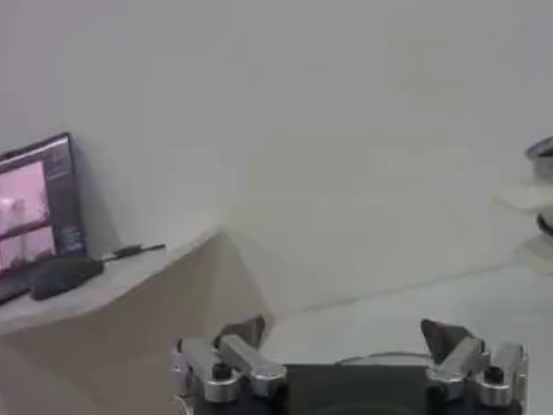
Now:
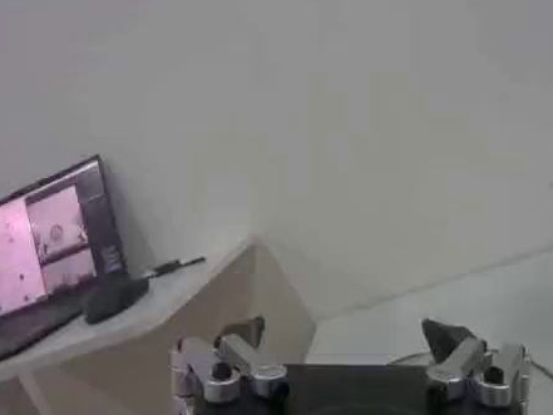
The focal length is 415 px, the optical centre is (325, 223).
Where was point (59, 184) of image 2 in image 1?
[25, 159]
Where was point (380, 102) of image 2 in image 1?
[354, 106]
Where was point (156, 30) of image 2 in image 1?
[138, 13]
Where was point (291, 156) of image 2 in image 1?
[263, 151]
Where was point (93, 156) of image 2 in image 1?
[63, 133]
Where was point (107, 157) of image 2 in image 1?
[77, 136]
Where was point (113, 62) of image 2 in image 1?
[92, 40]
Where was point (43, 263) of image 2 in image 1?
[1, 237]
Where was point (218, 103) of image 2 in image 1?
[195, 92]
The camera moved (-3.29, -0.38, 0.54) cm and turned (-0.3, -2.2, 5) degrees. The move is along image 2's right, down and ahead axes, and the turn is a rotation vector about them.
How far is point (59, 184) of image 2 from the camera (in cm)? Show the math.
Match in image 1: (25, 159)
Lens distortion: small
Corrected for the turn = (25, 159) rotated by (0.3, 2.2, -5) degrees = (44, 184)
Disparity in x = 44 - 59 = -15 px
Pixels from centre = 44 - 325 = -281 px
Depth = (focal length * move right - pixels from centre * move ahead) / disparity = (415 * (-3.29) - (-281) * 0.54) / (-15) = (-1365.35 - (-151.74)) / (-15) = -1213.61 / (-15) = 80.9 cm
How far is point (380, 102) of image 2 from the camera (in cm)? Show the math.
Match in image 1: (354, 106)
Lens distortion: small
Corrected for the turn = (354, 106) rotated by (0.3, 2.2, -5) degrees = (360, 101)
Disparity in x = 360 - 380 = -20 px
Pixels from centre = 360 - 325 = 35 px
Depth = (focal length * move right - pixels from centre * move ahead) / disparity = (415 * (-3.29) - 35 * 0.54) / (-20) = (-1365.35 - 18.9) / (-20) = -1384.25 / (-20) = 69.2 cm
